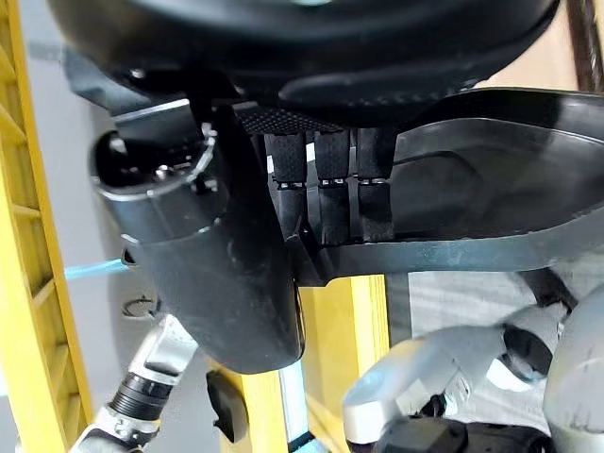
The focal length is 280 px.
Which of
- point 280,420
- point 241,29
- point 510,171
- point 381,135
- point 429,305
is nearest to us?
point 241,29

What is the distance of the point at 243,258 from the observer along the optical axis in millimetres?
63

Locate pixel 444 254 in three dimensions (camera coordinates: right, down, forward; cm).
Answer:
(5.1, 0.8, 10.2)

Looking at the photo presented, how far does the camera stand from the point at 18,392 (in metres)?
0.423

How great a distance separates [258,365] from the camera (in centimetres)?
8.8

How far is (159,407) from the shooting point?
33.3 centimetres

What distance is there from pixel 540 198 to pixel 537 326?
49.1 centimetres

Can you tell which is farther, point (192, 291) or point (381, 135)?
point (381, 135)

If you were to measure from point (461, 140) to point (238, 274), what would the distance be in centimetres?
15.7

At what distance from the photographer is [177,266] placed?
0.200 feet

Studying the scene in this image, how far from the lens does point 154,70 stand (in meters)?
0.047

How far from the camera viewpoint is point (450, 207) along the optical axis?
13.3cm

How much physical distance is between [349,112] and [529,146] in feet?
0.442

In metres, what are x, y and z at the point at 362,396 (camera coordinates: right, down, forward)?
(0.066, 0.179, 0.309)

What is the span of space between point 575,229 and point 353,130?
3.22 inches

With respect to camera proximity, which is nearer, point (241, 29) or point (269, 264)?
point (241, 29)

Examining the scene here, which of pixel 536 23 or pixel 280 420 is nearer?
pixel 536 23

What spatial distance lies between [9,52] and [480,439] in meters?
0.845

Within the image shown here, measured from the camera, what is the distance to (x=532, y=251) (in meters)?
0.098

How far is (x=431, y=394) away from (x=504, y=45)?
14.47 inches

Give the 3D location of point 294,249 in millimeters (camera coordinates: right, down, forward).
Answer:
(-3, 6, 106)

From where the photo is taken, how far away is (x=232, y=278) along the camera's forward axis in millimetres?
64

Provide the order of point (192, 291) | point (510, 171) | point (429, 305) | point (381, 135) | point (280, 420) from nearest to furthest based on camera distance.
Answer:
1. point (192, 291)
2. point (381, 135)
3. point (510, 171)
4. point (280, 420)
5. point (429, 305)
